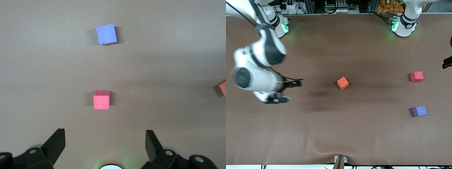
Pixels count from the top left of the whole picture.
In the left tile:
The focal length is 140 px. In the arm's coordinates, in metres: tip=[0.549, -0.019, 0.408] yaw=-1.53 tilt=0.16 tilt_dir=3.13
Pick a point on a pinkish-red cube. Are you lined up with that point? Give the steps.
Pinkish-red cube: at (101, 100)
Spot straight below the gripper: (112, 76)
Offset right in the image ≈ -0.042 m
Offset up in the image ≈ -0.083 m
Image right, in the arm's axes = (cos(yaw), sin(yaw)) = (cos(-1.53), sin(-1.53)) = (0.041, -0.999)
Image up, in the arm's axes = (-sin(yaw), cos(yaw)) = (0.999, 0.041)
Move = offset right * image right + offset up * image up = -0.042 * (0.041, -0.999) + (-0.083) * (0.999, 0.041) = (-0.085, 0.039) m
New position = tip + move = (0.549, -0.019) + (-0.085, 0.039) = (0.464, 0.020) m
Length of the move = sqrt((-0.085)^2 + 0.039^2) = 0.094 m
Lined up (within 0.02 m)? 0.094 >= 0.02, so no
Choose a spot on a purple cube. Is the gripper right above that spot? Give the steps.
Purple cube: at (106, 34)
Spot straight below the gripper: (112, 76)
Offset right in the image ≈ -0.014 m
Offset up in the image ≈ 0.157 m
Image right, in the arm's axes = (cos(yaw), sin(yaw)) = (cos(-1.53), sin(-1.53)) = (0.041, -0.999)
Image up, in the arm's axes = (-sin(yaw), cos(yaw)) = (0.999, 0.041)
Move = offset right * image right + offset up * image up = -0.014 * (0.041, -0.999) + 0.157 * (0.999, 0.041) = (0.156, 0.020) m
New position = tip + move = (0.549, -0.019) + (0.156, 0.020) = (0.705, 0.001) m
Length of the move = sqrt(0.156^2 + 0.020^2) = 0.157 m
Lined up (within 0.02 m)? 0.157 >= 0.02, so no
